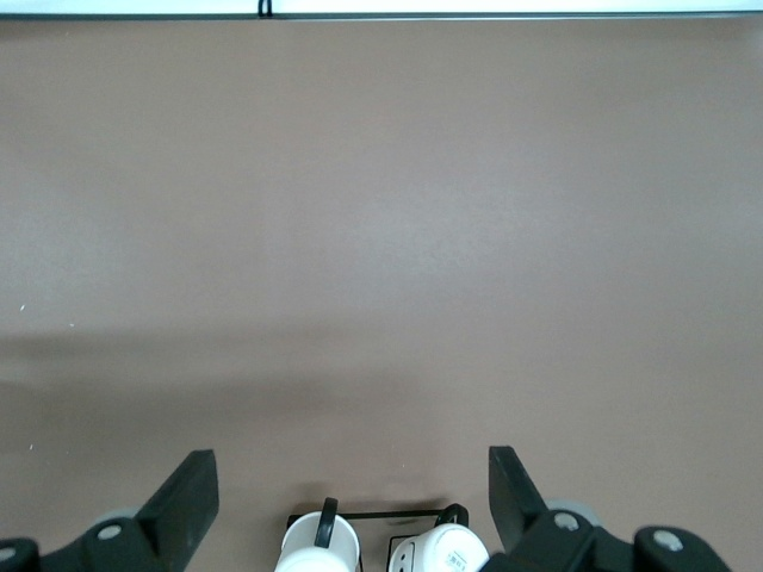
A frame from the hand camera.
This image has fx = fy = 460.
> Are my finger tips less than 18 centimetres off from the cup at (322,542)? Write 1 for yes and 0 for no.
0
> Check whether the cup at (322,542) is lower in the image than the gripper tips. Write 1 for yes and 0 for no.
1
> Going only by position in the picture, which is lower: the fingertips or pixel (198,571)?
pixel (198,571)
